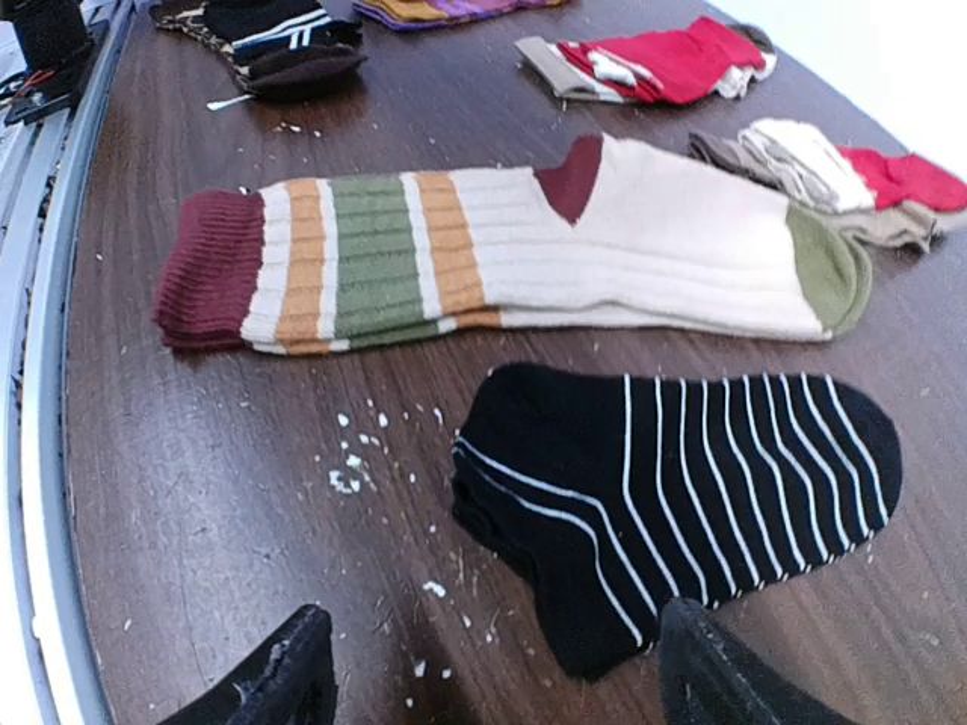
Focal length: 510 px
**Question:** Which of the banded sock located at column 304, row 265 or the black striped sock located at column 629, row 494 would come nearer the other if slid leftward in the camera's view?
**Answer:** The black striped sock

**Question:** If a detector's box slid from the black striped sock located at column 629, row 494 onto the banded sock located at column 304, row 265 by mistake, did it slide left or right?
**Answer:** Left

